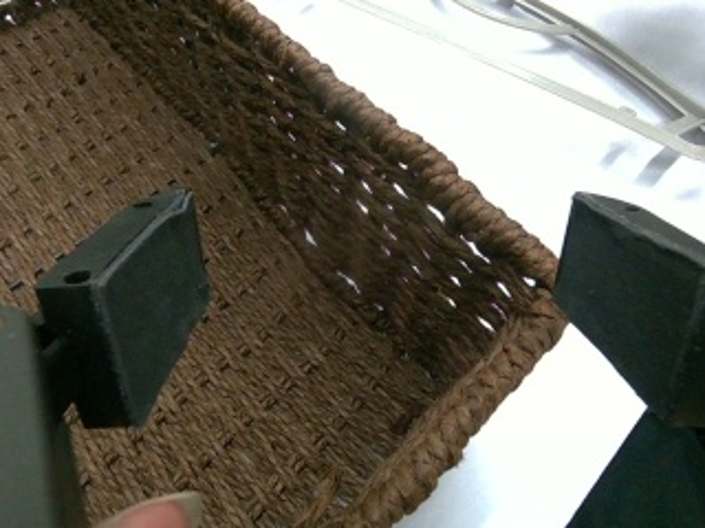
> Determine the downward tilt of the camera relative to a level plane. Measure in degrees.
62
